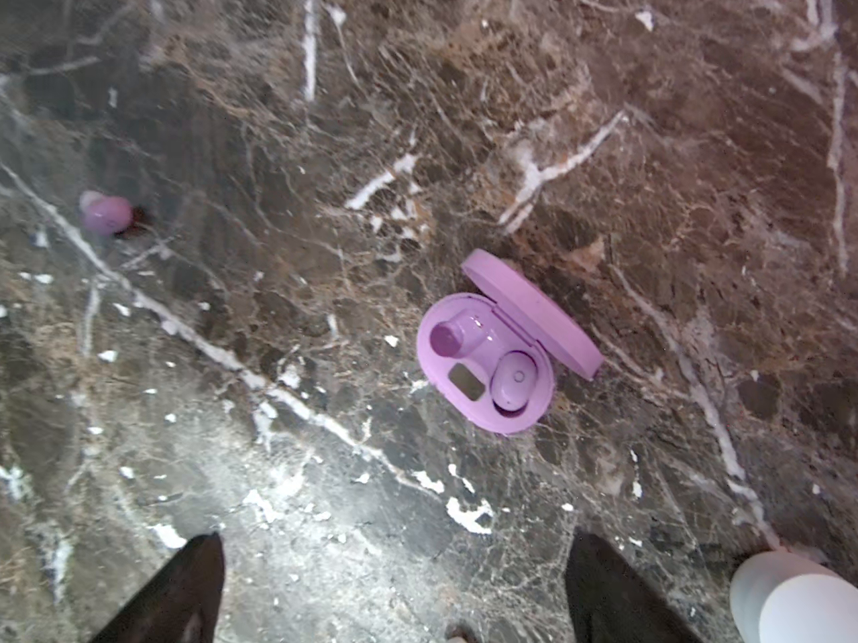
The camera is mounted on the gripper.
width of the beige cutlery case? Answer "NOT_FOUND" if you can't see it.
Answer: NOT_FOUND
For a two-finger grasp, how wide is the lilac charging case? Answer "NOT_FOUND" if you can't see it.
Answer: 5.7 cm
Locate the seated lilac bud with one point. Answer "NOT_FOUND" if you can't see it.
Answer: (512, 382)
